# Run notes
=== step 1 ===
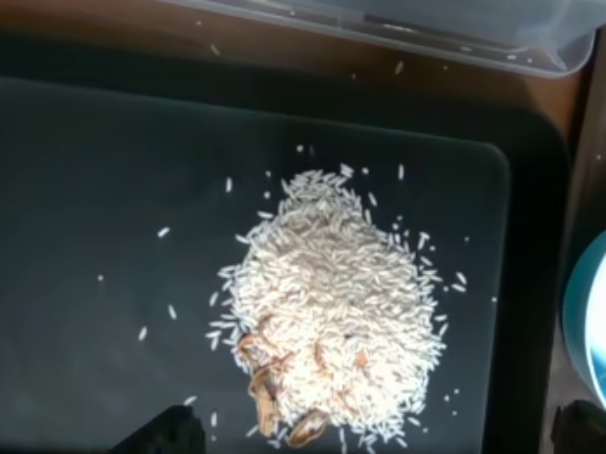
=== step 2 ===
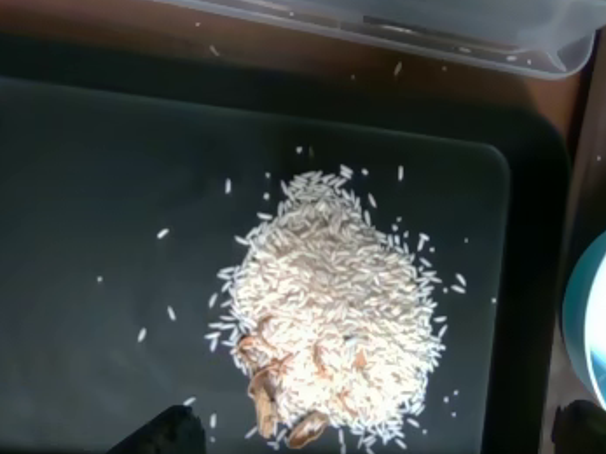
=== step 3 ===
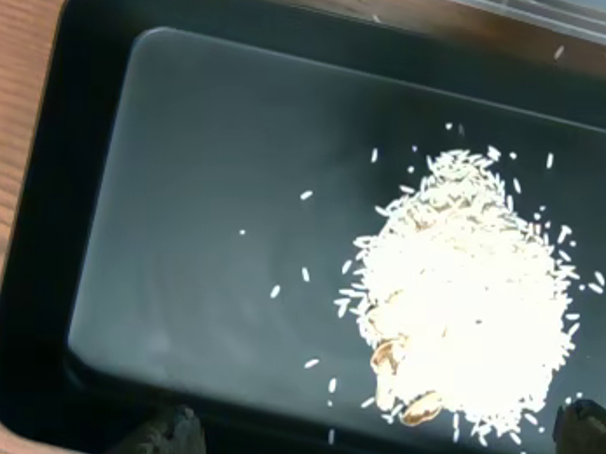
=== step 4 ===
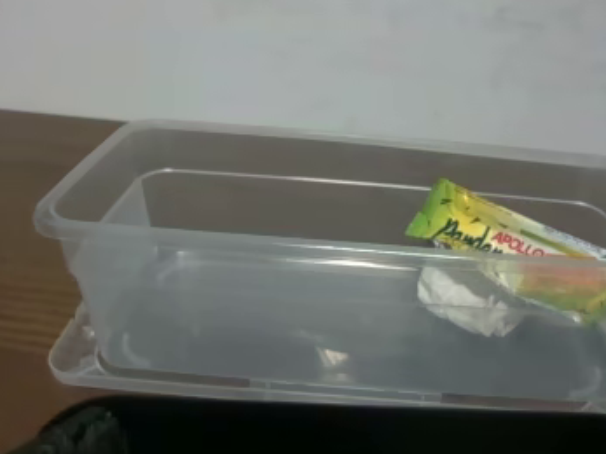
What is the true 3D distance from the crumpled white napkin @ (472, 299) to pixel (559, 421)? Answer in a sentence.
As the crow flies, the crumpled white napkin @ (472, 299) to pixel (559, 421) is 70 mm.
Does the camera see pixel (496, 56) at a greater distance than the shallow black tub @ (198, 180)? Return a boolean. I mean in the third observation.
false
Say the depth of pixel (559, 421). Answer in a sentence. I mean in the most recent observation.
From the lens, pixel (559, 421) is about 249 mm away.
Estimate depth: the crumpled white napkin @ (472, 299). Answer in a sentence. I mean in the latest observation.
The camera is separated from the crumpled white napkin @ (472, 299) by 260 mm.
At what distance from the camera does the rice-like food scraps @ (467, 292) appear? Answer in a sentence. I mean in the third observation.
The range from the camera to the rice-like food scraps @ (467, 292) is 245 mm.
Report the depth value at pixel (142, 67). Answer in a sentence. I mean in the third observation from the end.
The z-distance from the camera to pixel (142, 67) is 235 mm.
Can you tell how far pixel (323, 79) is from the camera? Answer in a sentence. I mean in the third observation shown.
Pixel (323, 79) lies at roughly 253 mm from the camera.
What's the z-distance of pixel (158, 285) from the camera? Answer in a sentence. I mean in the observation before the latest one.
The distance between the lens and pixel (158, 285) is 264 mm.
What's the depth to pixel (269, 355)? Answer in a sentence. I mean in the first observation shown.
Pixel (269, 355) lies at roughly 256 mm from the camera.
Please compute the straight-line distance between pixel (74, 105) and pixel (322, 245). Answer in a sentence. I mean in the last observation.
Pixel (74, 105) and pixel (322, 245) are 486 mm apart.
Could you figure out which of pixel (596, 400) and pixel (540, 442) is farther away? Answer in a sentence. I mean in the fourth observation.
Given pixel (596, 400) and pixel (540, 442), the farther one from the lens is pixel (596, 400).
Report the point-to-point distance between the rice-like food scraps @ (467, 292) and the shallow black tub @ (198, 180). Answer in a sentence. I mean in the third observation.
The segment joining the rice-like food scraps @ (467, 292) and the shallow black tub @ (198, 180) has a length of 130 mm.
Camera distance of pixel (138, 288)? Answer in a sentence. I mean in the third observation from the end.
The depth of pixel (138, 288) is 258 mm.
